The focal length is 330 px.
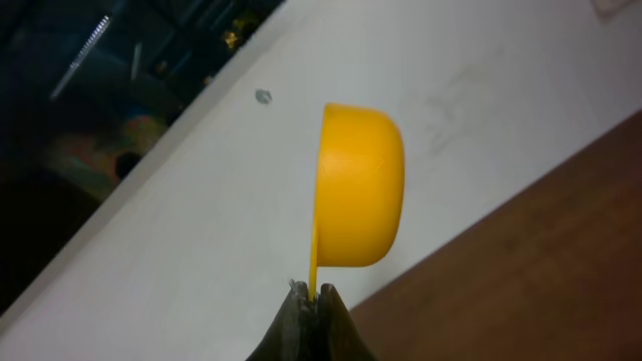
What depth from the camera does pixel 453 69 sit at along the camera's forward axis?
392 millimetres

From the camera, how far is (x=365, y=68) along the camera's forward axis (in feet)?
1.286

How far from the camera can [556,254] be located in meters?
0.358

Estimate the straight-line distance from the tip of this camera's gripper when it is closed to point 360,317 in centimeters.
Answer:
45.4

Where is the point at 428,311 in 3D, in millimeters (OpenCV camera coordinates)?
(145, 172, 425)

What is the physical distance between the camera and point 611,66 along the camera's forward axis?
0.392m

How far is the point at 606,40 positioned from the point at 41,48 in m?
1.497

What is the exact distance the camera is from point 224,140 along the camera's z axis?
0.424 meters

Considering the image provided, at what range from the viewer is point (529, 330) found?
1.064 feet

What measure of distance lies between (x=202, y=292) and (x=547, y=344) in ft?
1.493

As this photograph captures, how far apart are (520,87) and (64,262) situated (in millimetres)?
697

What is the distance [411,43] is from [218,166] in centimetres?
28.9

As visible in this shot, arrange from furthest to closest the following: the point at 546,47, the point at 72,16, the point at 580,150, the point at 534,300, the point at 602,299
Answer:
1. the point at 72,16
2. the point at 580,150
3. the point at 546,47
4. the point at 534,300
5. the point at 602,299

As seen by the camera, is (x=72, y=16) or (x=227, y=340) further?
(x=72, y=16)

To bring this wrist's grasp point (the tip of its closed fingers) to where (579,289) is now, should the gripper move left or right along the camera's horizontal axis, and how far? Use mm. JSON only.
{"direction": "right", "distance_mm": 258}

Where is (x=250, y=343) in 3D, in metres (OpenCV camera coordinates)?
(-0.118, 0.283, 0.562)

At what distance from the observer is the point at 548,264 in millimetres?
358

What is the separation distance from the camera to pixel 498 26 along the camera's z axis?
1.228ft

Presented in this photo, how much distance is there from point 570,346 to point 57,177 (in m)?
1.588

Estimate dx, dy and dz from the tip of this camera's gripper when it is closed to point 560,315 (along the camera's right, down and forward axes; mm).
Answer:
(236, 97, 220)

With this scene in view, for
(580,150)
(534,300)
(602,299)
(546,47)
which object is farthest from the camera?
(580,150)

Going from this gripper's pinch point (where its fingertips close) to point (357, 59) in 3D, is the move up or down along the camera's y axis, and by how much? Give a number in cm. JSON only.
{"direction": "up", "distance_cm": 17.9}

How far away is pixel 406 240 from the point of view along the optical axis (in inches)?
19.07

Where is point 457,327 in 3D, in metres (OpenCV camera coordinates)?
(0.164, 0.174, 0.381)

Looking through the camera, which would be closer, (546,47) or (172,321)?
(546,47)

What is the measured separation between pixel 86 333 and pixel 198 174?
1.216ft
